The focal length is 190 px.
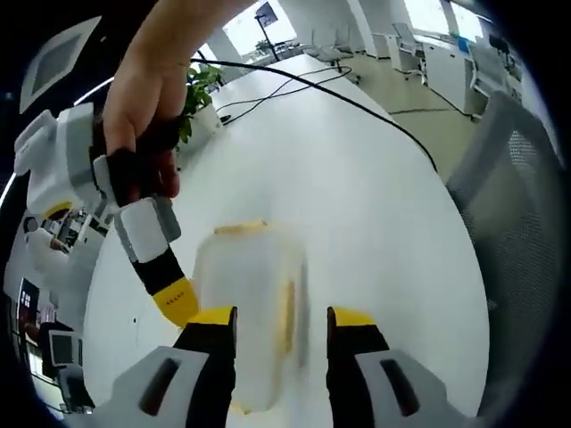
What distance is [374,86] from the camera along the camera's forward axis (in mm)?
2033

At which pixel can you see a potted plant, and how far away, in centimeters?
[200,85], 43.9 centimeters

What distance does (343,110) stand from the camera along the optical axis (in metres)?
0.379

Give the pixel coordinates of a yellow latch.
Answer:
(239, 229)

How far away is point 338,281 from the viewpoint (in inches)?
7.70

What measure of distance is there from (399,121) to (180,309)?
2.167 m

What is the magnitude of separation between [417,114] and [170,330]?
8.148ft

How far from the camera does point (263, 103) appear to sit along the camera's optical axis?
58.5 cm

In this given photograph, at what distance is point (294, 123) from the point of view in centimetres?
41.5

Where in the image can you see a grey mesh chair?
(508,178)

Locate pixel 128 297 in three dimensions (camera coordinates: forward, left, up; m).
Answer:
(0.321, 0.382, -0.190)

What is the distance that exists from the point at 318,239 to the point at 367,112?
32.4 cm

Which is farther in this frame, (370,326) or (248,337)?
(248,337)

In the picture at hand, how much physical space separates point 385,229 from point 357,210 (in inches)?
1.82

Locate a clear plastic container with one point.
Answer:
[245, 302]

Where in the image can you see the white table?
(375, 223)

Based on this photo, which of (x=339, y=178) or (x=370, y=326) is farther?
(x=339, y=178)

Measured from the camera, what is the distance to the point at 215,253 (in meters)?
0.284

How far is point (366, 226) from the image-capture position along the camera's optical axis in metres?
0.216

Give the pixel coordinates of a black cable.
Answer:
[354, 102]

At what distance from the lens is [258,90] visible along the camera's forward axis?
75.3cm

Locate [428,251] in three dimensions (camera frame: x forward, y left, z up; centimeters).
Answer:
(16.7, -16.8, -3.6)

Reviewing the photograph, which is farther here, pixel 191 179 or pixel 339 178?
pixel 191 179
